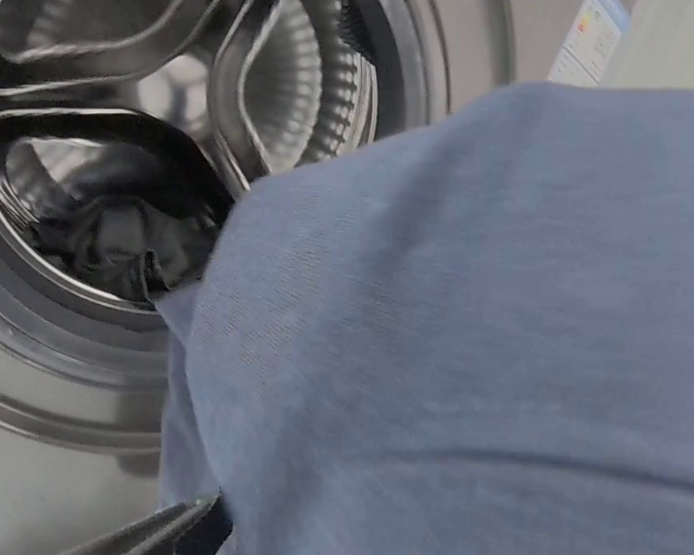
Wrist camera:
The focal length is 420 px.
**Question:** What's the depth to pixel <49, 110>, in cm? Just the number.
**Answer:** 41.1

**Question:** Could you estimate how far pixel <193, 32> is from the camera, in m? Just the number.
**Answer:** 0.418

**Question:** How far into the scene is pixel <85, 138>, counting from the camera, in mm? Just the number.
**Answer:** 445

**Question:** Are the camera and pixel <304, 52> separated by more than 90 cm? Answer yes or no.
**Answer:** No

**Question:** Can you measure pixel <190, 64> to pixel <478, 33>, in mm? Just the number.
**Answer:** 330

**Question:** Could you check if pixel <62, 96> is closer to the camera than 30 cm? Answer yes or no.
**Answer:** No

